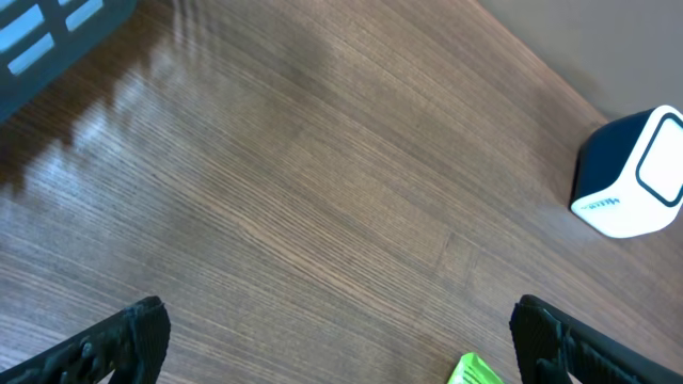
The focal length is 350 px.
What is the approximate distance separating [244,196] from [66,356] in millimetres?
192

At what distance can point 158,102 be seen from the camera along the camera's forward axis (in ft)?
0.799

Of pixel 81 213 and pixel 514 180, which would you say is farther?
pixel 514 180

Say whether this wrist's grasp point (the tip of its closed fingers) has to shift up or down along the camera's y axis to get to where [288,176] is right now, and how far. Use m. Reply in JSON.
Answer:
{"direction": "up", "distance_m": 0.047}

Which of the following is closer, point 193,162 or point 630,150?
point 193,162

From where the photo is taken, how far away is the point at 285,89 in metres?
0.287

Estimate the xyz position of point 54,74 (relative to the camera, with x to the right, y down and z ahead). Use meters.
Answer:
(-0.181, -0.075, 0.216)

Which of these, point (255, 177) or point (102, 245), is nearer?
point (102, 245)

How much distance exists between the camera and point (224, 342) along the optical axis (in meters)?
0.225

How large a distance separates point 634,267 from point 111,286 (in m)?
0.538

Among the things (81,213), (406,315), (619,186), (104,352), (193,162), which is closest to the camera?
(104,352)

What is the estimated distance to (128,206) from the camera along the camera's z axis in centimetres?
22.1

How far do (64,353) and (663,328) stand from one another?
572 mm

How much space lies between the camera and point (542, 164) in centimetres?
39.3

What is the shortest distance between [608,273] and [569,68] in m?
0.258

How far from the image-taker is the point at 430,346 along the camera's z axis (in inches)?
11.13

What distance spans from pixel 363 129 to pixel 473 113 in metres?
0.138

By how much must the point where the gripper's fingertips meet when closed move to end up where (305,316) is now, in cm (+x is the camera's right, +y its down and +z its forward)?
(-2.5, 5.5, 15.4)

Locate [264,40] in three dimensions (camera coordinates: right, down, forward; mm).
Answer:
(-65, -129, 289)

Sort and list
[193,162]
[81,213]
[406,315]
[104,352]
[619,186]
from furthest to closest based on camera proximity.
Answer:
[619,186], [406,315], [193,162], [81,213], [104,352]

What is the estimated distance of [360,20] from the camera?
1.104 feet

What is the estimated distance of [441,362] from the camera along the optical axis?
0.283m

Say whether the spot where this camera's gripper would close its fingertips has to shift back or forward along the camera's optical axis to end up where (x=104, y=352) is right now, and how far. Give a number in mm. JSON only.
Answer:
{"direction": "back", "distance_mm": 25}

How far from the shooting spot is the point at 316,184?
27.7 centimetres

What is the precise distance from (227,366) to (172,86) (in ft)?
0.648

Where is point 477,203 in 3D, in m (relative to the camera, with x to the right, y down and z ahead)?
(0.133, 0.010, 0.339)

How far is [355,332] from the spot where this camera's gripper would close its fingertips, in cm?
18.1
